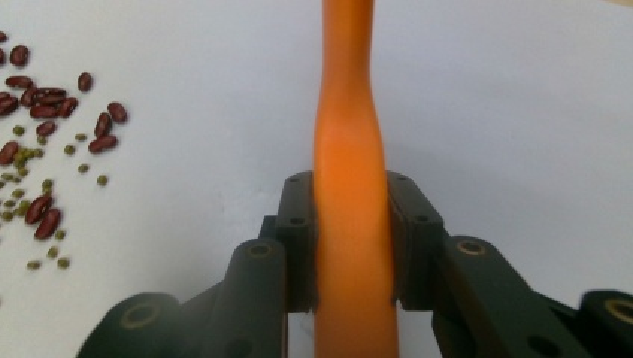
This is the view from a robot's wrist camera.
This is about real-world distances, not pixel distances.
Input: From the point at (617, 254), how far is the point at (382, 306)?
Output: 0.161 meters
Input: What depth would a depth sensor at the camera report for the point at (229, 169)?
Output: 0.183 meters
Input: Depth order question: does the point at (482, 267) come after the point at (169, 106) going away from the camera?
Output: no
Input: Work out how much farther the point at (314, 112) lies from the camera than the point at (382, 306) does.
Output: 0.123 meters
